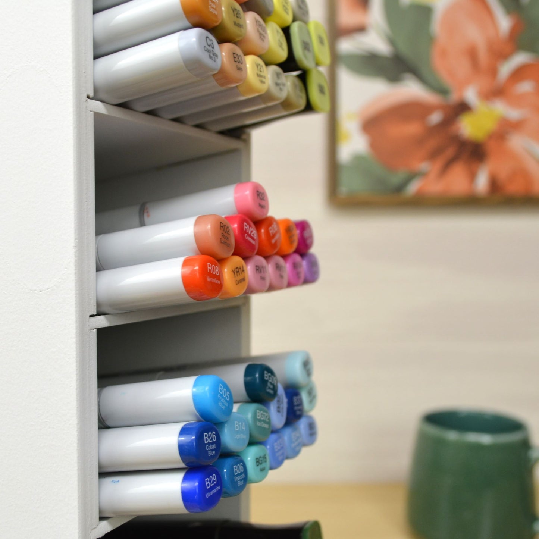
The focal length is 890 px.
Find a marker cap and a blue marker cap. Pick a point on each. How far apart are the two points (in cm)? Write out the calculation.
Marker cap: at (198, 52), depth ≈ 28.7 cm
Blue marker cap: at (201, 489), depth ≈ 29.4 cm
Offset across the image ≈ 14.3 cm
Depth offset = 29.4 - 28.7 = 0.7 cm
Total distance = √(offset across the image² + depth offset²) = √(14.3² + 0.7²) = 14.3 cm
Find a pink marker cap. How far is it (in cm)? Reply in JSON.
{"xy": [251, 200], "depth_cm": 32.7}
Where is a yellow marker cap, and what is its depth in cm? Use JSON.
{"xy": [320, 43], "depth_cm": 35.6}
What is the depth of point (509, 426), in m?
0.48
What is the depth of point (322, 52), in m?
0.36
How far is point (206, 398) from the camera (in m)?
0.30
